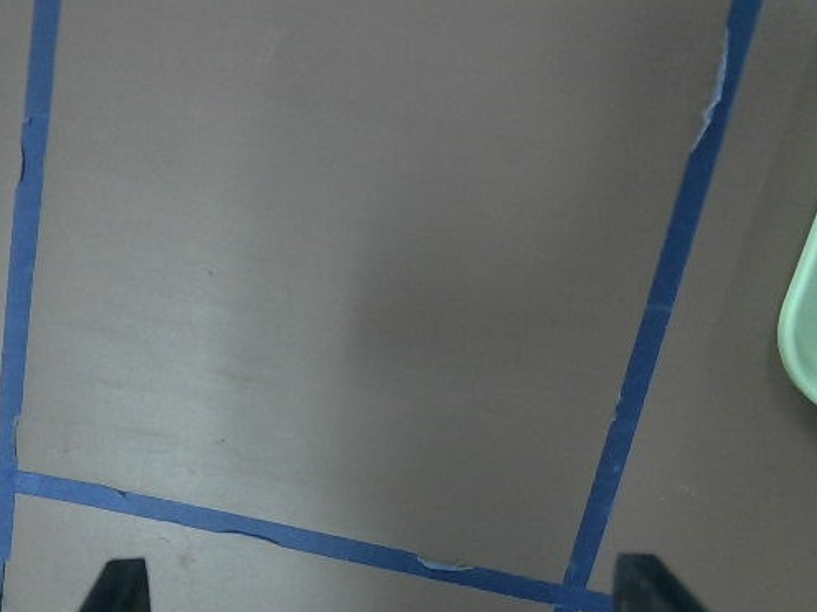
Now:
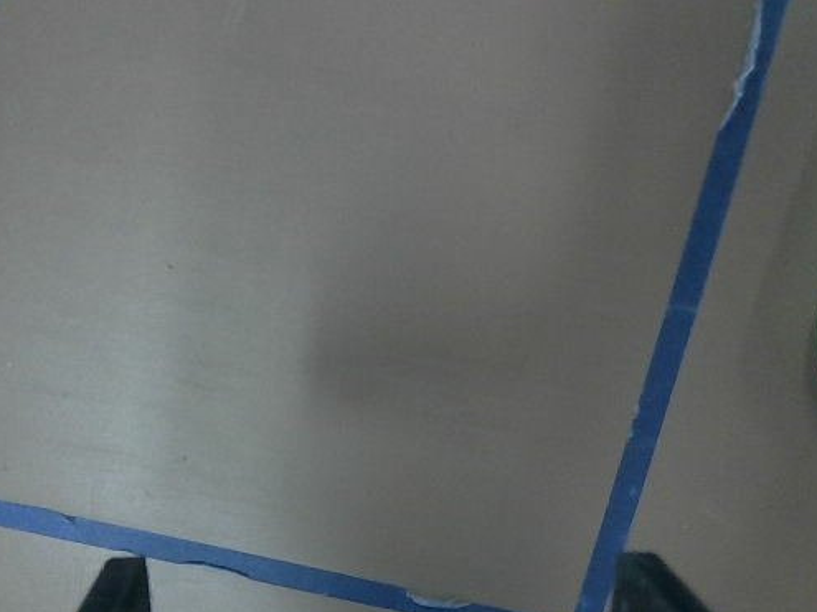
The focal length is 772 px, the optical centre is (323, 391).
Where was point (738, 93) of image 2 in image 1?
[707, 120]
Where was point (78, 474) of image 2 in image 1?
[129, 454]
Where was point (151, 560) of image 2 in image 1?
[192, 531]
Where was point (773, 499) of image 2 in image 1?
[739, 474]
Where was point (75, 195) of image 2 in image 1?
[127, 211]
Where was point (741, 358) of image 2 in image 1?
[711, 352]
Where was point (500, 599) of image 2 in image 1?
[500, 563]
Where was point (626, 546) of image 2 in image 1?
[610, 517]
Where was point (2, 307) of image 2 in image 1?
[63, 309]
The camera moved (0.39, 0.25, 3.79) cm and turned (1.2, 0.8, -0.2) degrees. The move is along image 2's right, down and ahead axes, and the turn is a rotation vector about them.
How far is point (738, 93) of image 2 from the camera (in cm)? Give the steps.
Match in image 1: (707, 120)
Lens distortion: small
Without the rotation = (707, 120) rotated by (-1.2, -0.8, 0.2) degrees = (692, 141)
Shift in y = 141 - 93 = 48 px
Pixels from centre = 141 - 391 = -250 px
Depth = (focal length × move down - pixels from centre × move ahead) / shift = (772 × 0.25 - (-250) × 3.79) / 48 = (193 - (-947.5)) / 48 = 1140.5 / 48 = 23.8 cm
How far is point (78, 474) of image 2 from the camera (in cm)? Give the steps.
Match in image 1: (129, 454)
Lens distortion: small
Without the rotation = (129, 454) rotated by (-1.2, -0.8, 0.2) degrees = (117, 470)
Shift in x = 117 - 78 = 39 px
Pixels from centre = 117 - 323 = -206 px
Depth = (focal length × move right - pixels from centre × move ahead) / shift = (772 × 0.39 - (-206) × 3.79) / 39 = (301.08 - (-780.74)) / 39 = 1081.82 / 39 = 27.7 cm
